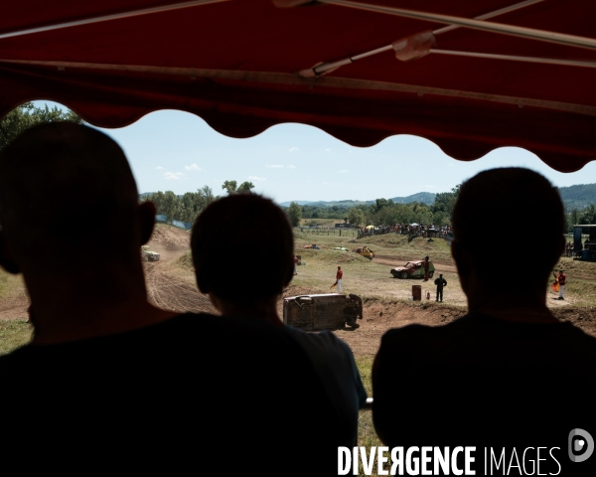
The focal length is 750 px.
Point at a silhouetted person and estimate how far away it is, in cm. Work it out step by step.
Location: (258, 303)
Endpoints: (223, 198), (336, 474)
Span in the image = sqrt((336 - 223)**2 + (474 - 198)**2) = 298 px
True span ~ 64.0 cm
Depth = focal length * true span / span in the image = 750 * 64.0 / 298 = 161.1 cm
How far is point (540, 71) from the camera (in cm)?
172.9
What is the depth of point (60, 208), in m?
1.587
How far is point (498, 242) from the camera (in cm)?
161.6
